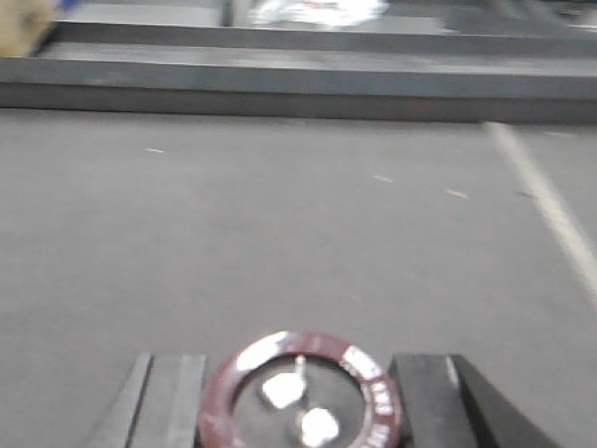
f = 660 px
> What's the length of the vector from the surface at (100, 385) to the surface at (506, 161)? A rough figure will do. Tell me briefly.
Around 63 cm.
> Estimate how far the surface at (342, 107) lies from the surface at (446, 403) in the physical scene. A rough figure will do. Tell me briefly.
Approximately 93 cm.
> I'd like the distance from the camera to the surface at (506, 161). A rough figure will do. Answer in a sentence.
That's 92 cm.
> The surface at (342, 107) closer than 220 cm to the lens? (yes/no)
Yes
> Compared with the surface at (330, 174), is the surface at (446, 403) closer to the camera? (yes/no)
Yes
